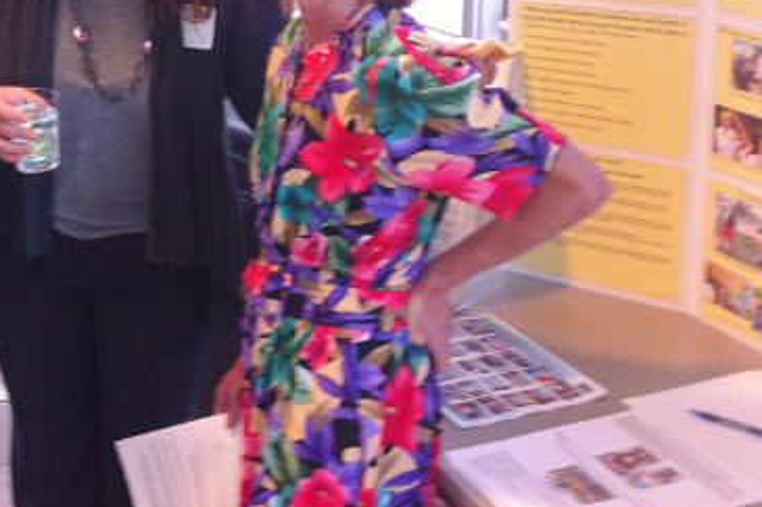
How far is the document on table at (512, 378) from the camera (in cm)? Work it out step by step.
Edge pixels: (440, 391), (606, 391)
True size: about 22.3 cm
Apparent size = 606 - 440 = 166 px
Focal length: about 1160 px
Depth = focal length * true size / apparent size = 1160 * 22.3 / 166 = 155.8 cm
